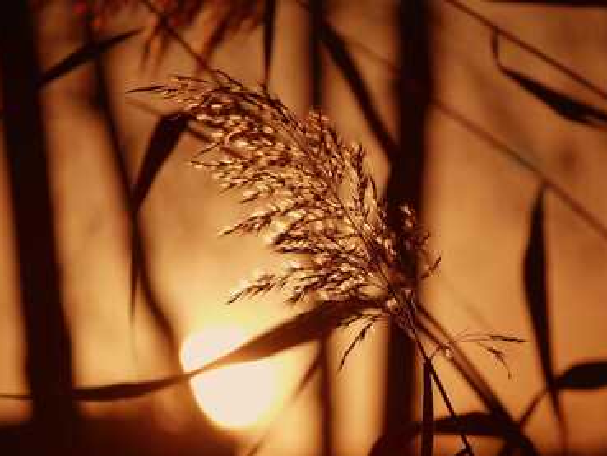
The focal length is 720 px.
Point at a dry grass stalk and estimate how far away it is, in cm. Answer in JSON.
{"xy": [308, 206], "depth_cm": 44.4}
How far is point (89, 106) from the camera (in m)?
0.600
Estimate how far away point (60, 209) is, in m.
0.601
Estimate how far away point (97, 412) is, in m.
0.606
